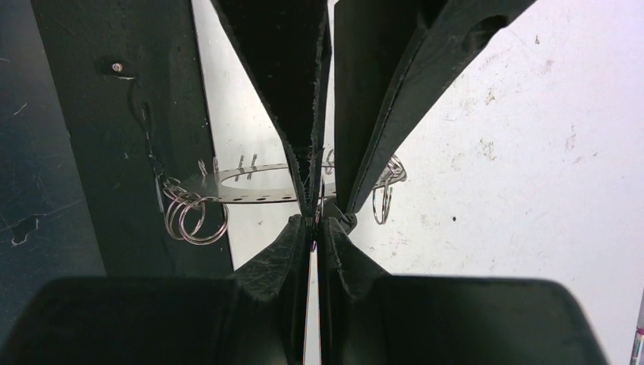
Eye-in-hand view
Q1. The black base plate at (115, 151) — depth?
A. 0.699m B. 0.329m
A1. B.

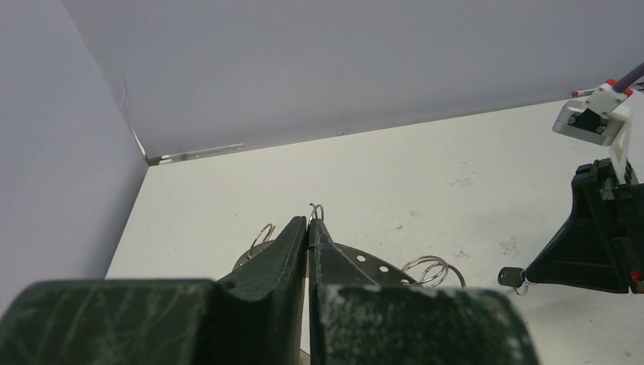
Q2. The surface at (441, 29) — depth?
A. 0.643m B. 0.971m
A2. A.

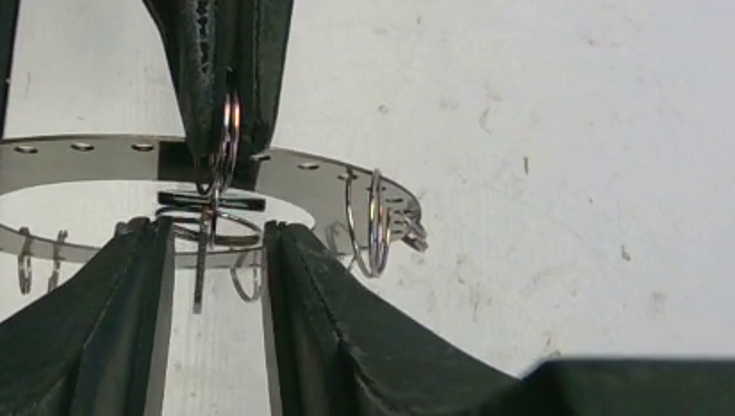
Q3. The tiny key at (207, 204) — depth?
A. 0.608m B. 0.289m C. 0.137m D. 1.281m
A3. C.

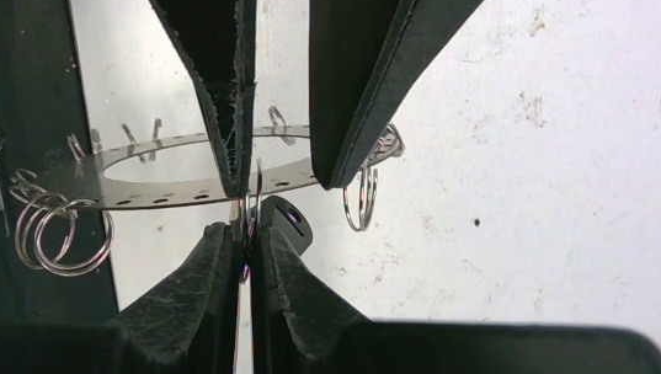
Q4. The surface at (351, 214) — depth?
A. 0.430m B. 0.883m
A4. A.

